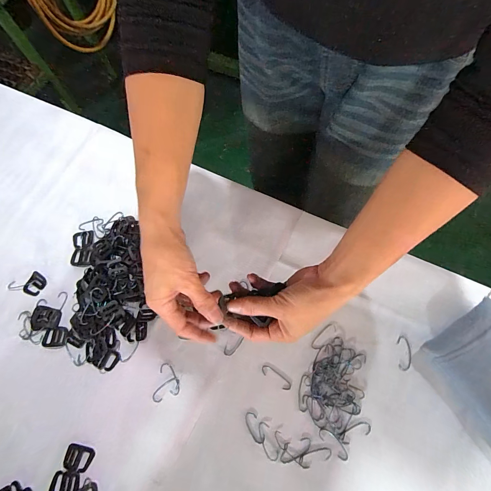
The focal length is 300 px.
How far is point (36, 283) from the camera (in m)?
0.419
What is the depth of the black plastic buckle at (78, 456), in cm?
34.2
